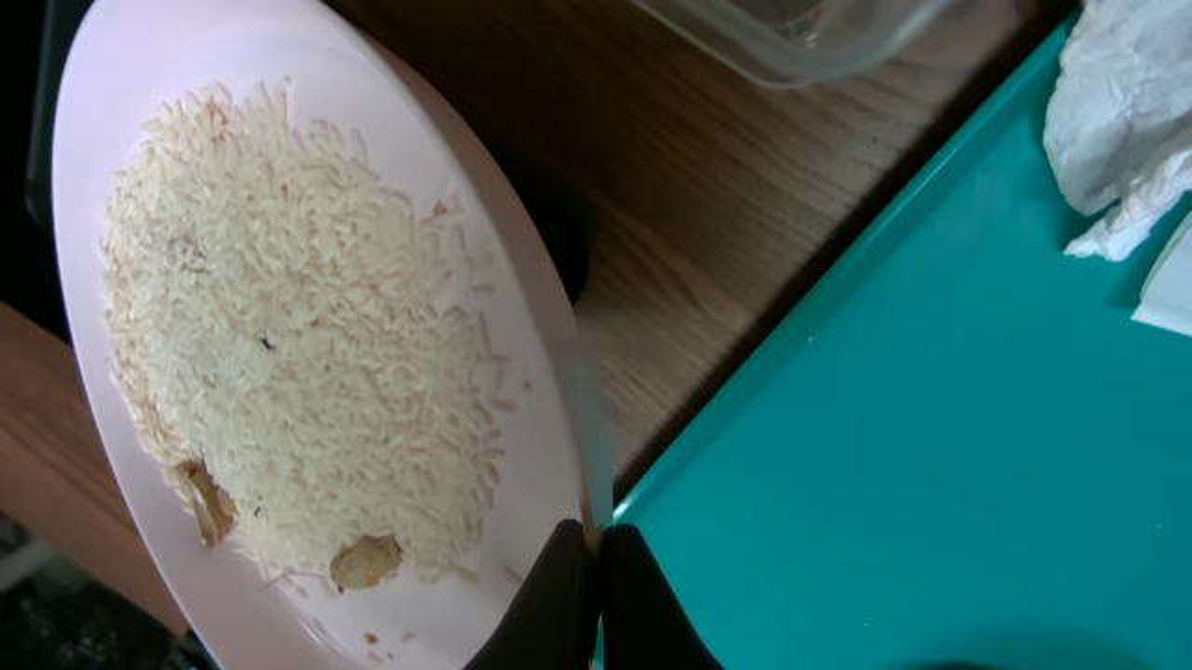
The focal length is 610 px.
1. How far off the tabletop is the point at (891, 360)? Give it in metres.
0.000 m.
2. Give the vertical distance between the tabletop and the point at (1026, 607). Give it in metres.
0.000 m.
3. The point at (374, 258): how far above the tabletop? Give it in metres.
0.131 m.
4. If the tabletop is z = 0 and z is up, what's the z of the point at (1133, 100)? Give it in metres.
0.017 m.
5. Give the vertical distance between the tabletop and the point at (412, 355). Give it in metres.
0.134 m.
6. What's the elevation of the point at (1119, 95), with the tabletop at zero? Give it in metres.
0.016 m.
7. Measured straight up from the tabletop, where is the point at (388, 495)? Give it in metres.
0.137 m.
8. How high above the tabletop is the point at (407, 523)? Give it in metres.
0.138 m.
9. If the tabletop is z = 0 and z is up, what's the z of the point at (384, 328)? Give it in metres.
0.133 m.
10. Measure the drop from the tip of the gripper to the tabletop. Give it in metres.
0.158 m.
